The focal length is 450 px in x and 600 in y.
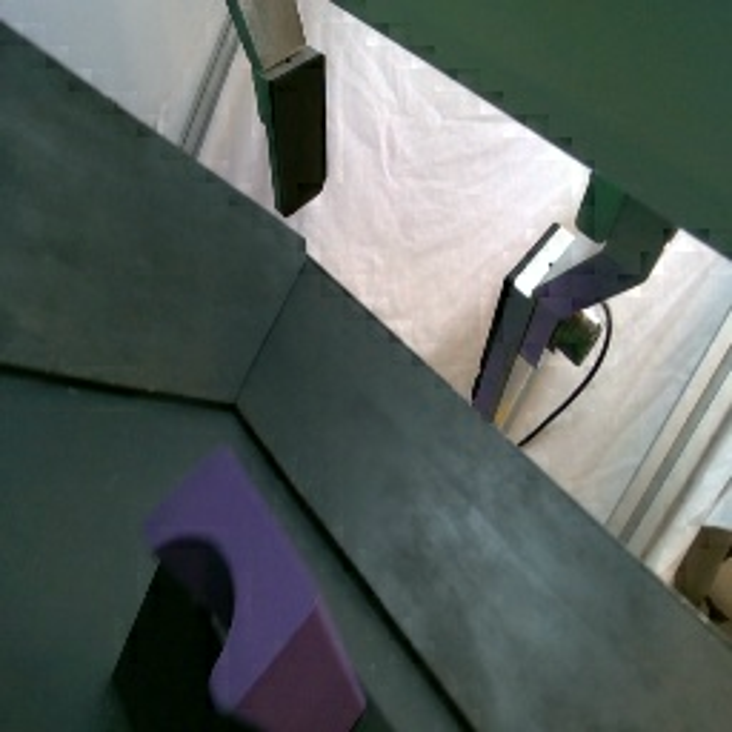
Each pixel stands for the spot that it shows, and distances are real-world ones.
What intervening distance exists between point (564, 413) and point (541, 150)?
0.914ft

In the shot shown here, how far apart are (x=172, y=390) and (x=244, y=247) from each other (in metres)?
0.17

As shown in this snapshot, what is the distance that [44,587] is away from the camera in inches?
9.04

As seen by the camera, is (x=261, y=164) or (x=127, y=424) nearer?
(x=127, y=424)

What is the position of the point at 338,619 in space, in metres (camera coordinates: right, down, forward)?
(-0.015, 0.150, 0.357)

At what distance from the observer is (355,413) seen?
0.50 m

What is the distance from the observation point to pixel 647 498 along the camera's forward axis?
0.47 m

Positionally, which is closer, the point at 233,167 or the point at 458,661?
the point at 458,661

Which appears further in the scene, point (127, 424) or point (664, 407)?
point (664, 407)

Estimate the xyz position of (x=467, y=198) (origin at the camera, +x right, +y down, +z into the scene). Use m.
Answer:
(0.160, -0.187, 0.653)

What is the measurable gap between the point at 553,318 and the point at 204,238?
1.501 feet

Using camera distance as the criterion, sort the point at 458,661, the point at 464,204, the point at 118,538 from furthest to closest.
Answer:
the point at 464,204, the point at 458,661, the point at 118,538

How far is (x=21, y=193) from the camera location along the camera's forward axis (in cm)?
34.4

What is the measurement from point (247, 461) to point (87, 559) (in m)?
0.20

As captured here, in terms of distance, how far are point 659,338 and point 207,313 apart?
1.680 feet

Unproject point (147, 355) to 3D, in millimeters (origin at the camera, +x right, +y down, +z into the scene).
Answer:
(-199, -9, 421)

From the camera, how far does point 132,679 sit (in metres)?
0.21

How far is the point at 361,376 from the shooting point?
0.53 meters

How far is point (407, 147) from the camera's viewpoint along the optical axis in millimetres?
707

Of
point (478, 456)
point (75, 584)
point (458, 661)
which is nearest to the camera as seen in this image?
point (75, 584)

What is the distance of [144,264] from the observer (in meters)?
0.43

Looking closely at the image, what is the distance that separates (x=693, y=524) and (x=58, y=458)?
22.29 inches

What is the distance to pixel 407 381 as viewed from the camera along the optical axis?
52.7 cm
